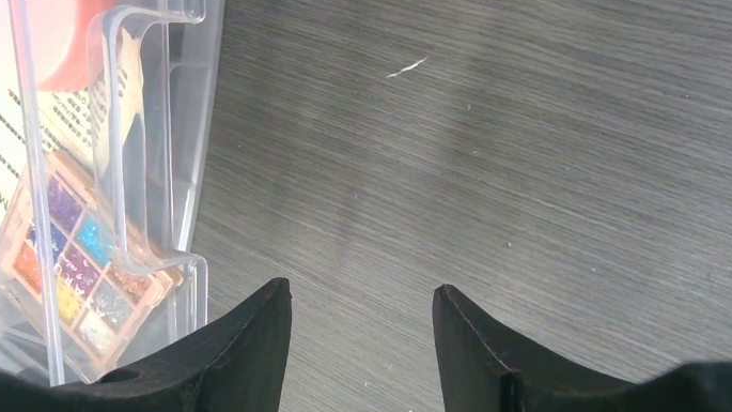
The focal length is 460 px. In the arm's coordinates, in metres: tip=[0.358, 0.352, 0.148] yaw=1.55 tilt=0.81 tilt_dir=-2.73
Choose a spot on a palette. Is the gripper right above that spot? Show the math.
Palette: pixel (109, 296)
Going straight down, the gripper lands at: (455, 236)
Gap right in the image ≈ -0.100 m
Gap up in the image ≈ -0.009 m
Image right, in the arm's axes = (cos(yaw), sin(yaw)) = (cos(1.55), sin(1.55)) = (0.021, 1.000)
Image up, in the arm's axes = (-sin(yaw), cos(yaw)) = (-1.000, 0.021)
Move = gap right × image right + gap up × image up = -0.100 × (0.021, 1.000) + (-0.009) × (-1.000, 0.021) = (0.007, -0.100) m
New position = tip + move = (0.358, 0.352) + (0.007, -0.100) = (0.365, 0.252) m
Length of the move = √(0.007² + (-0.100)²) = 0.100 m
Lined up (within 0.02 m)? 0.100 ≥ 0.02, so no
